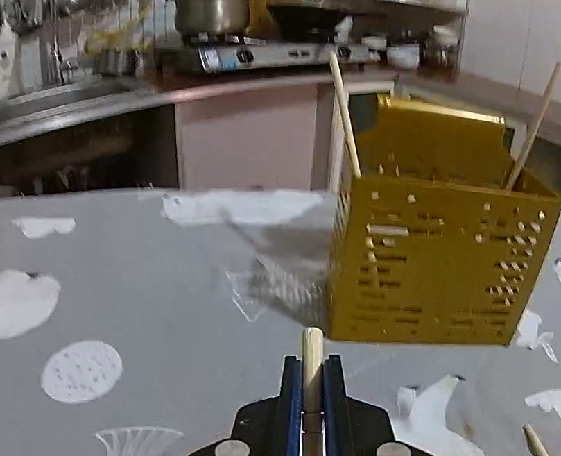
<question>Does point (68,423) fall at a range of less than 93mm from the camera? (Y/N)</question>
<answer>N</answer>
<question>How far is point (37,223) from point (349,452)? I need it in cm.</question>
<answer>It comes to 46.2cm.</answer>
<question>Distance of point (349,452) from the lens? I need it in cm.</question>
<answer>That's 7.0cm.</answer>
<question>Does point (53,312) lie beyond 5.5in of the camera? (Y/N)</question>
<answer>Y</answer>
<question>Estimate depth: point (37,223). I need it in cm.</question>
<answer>It's 42.9cm away.</answer>
